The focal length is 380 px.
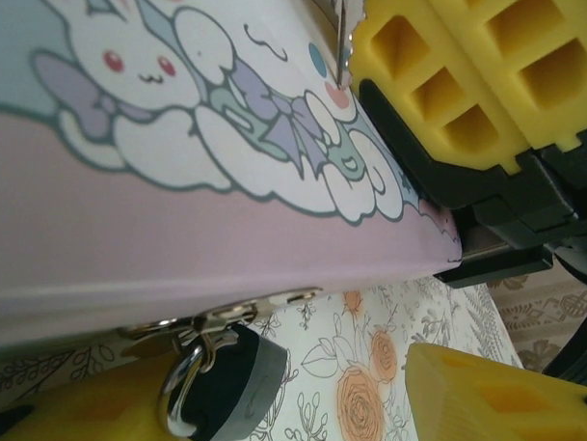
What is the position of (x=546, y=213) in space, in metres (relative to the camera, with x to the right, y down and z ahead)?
(0.055, -0.001, 0.081)

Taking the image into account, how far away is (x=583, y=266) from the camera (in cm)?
10.7

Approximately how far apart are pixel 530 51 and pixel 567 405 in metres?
0.060

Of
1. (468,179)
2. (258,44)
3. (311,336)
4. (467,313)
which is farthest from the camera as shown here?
(467,313)

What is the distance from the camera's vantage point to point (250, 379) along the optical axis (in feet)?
0.273

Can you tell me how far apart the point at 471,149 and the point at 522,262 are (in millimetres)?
44

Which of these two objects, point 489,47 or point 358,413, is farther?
point 358,413

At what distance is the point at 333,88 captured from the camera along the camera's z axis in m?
0.079

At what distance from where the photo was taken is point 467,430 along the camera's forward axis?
6.1cm

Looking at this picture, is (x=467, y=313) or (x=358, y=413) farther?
(x=467, y=313)

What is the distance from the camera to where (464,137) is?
0.272ft

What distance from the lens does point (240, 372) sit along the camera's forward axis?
8.3cm

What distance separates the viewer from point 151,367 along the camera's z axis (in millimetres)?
79

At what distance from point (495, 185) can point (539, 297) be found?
484mm

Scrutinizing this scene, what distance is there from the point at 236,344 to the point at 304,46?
0.217 ft

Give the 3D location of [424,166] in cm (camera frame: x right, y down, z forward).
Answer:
(3.1, -1.3, 9.0)

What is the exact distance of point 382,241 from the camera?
0.073 metres

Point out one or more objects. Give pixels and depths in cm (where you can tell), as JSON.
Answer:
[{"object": "padlock", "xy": [223, 382], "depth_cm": 8.3}, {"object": "pale cartoon-printed tin", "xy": [179, 213]}]
